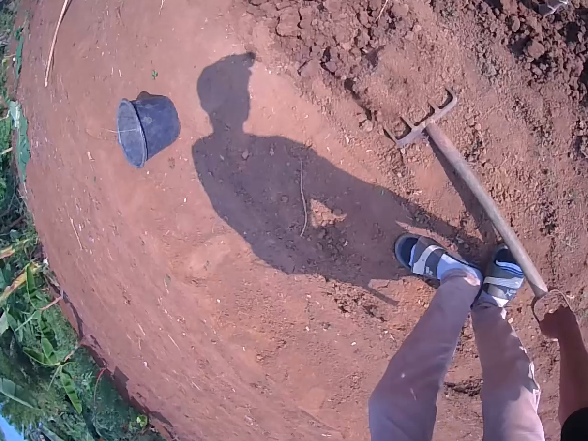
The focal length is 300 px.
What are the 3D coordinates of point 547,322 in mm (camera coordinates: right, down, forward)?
(562, 240, 463)

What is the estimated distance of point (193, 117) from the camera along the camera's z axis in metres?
1.072

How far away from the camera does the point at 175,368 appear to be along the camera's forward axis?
244.5cm

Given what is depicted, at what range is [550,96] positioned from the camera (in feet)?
1.499

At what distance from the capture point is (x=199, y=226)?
4.527 feet

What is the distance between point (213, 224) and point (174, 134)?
1.499ft

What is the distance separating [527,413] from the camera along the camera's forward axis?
0.258 m

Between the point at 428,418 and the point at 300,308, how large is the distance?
916 millimetres

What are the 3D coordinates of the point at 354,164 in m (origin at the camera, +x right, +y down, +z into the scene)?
(0.164, -0.156, 0.799)

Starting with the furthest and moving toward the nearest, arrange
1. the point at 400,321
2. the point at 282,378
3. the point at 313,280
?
the point at 282,378 → the point at 313,280 → the point at 400,321

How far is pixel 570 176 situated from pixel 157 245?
175.4 centimetres

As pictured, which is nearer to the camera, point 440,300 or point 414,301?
point 440,300

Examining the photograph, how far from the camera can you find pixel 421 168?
68.1 cm

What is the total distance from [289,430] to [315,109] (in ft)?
6.612

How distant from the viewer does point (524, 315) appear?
67.2 cm

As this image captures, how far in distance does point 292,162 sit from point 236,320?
901 millimetres

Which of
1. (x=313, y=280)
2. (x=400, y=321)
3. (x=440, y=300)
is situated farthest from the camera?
(x=313, y=280)

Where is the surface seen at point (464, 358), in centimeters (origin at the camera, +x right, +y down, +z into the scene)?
(58.7, 50.8, 85.7)

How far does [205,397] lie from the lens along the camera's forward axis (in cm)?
234.5

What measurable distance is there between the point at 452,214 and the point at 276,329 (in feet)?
3.303

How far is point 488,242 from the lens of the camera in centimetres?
64.6

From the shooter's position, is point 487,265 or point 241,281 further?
point 241,281

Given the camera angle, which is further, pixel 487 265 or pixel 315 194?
pixel 315 194
